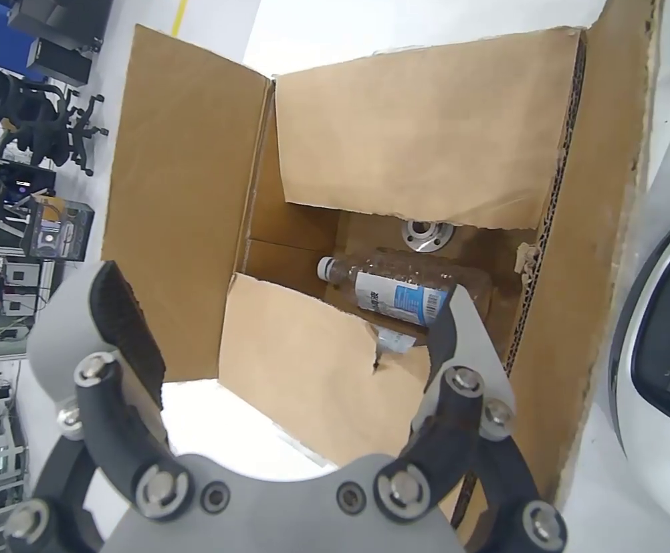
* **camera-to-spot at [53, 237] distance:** 2272mm.
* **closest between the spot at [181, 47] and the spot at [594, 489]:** The spot at [181, 47].
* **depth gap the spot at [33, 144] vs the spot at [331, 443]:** 1972mm.
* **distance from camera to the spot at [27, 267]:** 2465mm.
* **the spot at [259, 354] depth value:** 288mm.
